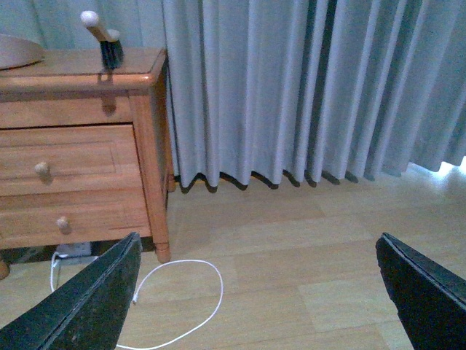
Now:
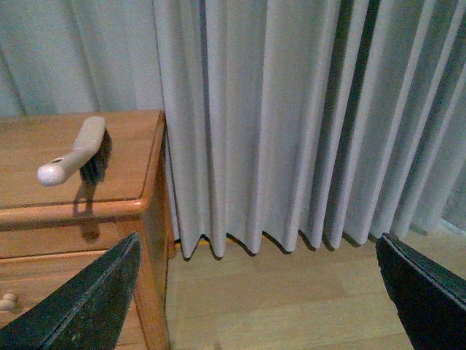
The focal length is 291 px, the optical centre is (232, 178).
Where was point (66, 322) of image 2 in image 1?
on the gripper
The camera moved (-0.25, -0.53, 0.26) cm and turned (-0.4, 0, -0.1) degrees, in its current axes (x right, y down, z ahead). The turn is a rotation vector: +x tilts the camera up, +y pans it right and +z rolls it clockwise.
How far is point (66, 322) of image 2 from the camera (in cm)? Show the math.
Match in image 1: it moves with the camera, so can't triangulate
Depth ≈ 6.3 cm
